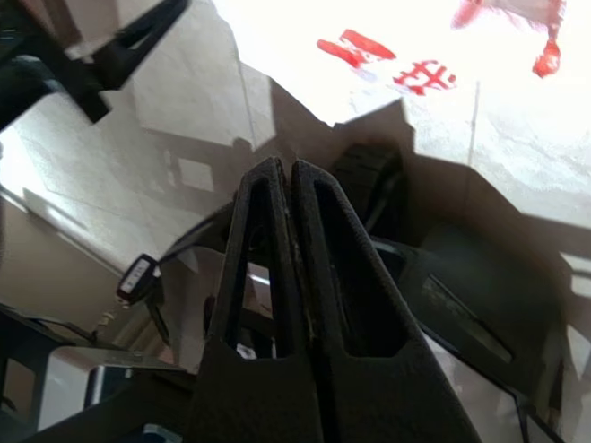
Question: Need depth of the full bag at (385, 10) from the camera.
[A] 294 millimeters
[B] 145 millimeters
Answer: A

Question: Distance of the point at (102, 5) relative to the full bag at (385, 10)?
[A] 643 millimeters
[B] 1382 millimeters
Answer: A

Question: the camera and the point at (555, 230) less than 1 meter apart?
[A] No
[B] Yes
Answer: B

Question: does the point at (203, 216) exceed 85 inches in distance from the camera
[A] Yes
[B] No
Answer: B

